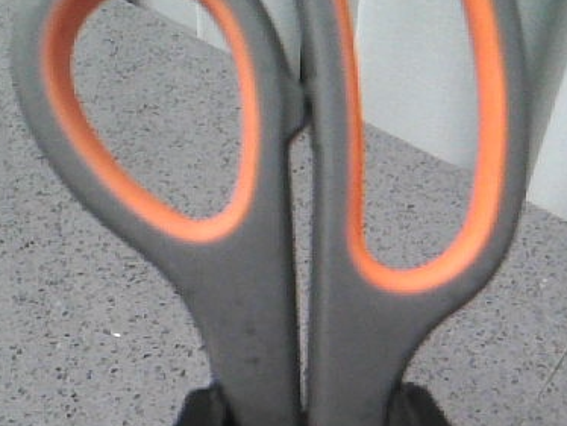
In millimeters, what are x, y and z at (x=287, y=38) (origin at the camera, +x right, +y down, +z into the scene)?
(2, -102, 442)

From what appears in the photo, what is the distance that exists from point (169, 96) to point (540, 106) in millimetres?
204

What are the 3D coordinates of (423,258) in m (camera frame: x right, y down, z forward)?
(0.067, 0.022, 0.351)

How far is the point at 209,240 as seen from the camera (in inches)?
4.31

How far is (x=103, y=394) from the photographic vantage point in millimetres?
287

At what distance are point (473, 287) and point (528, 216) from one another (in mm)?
282

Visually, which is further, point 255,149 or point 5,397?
point 5,397

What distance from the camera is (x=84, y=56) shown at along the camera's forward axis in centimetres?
45.7

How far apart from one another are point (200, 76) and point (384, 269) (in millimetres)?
355

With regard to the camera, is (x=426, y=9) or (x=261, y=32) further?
(x=426, y=9)

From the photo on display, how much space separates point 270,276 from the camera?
0.110m

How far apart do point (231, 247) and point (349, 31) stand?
0.037 meters

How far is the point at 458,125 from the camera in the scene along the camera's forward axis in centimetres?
39.9

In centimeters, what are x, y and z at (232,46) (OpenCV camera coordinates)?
(-0.7, -2.5, 11.2)

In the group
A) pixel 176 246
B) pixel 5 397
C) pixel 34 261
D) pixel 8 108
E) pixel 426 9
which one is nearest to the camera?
pixel 176 246

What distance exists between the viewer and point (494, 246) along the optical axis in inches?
4.39

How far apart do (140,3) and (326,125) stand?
0.450 meters

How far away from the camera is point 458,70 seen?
1.248 feet

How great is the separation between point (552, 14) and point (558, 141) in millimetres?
60

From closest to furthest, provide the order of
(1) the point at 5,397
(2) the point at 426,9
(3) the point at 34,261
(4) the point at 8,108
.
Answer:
(1) the point at 5,397 < (3) the point at 34,261 < (2) the point at 426,9 < (4) the point at 8,108

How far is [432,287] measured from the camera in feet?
0.366

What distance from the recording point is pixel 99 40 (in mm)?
471

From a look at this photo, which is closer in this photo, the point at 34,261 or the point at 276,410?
the point at 276,410
